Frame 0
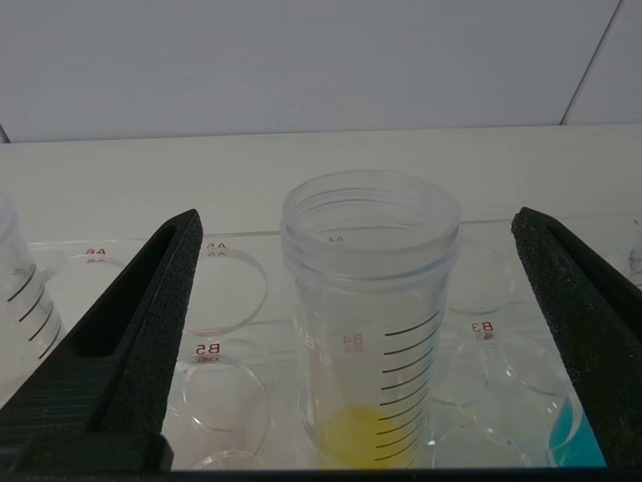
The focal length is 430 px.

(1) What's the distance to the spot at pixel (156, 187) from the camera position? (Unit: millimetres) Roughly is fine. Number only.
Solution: 263
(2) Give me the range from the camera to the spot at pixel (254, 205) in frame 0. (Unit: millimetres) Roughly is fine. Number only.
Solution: 251
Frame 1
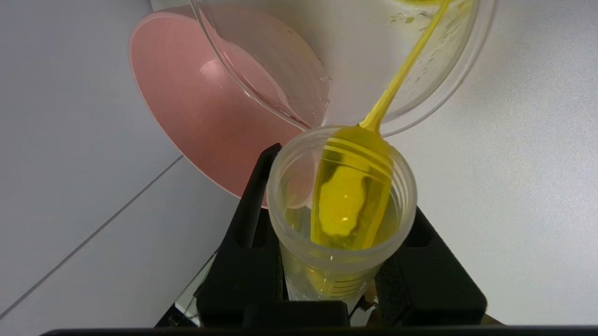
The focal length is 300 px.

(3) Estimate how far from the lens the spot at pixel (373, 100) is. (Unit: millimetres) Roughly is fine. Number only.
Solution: 218
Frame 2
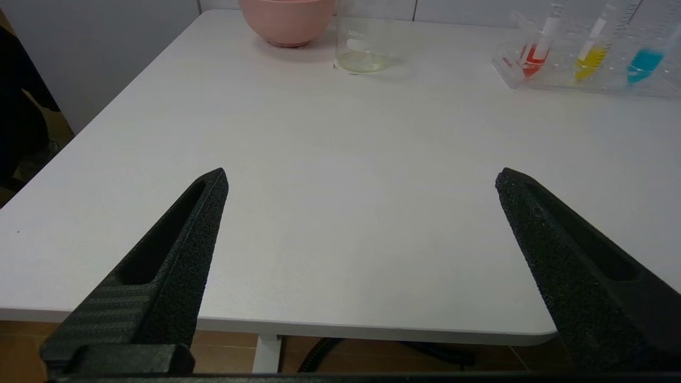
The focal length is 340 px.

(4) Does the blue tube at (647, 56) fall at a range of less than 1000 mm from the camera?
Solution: yep
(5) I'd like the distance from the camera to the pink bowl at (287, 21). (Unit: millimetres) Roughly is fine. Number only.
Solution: 468
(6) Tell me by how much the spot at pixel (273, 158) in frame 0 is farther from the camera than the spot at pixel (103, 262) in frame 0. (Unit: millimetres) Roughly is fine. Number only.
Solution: 57
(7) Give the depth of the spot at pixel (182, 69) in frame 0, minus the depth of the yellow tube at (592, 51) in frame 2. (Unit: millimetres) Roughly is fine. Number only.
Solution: -188
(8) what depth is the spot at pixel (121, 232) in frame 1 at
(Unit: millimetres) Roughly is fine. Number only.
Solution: 365
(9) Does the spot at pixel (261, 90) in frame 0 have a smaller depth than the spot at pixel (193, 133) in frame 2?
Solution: yep
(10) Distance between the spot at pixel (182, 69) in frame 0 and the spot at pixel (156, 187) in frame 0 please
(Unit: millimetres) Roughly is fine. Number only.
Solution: 73
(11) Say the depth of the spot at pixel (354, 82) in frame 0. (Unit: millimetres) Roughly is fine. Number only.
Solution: 275
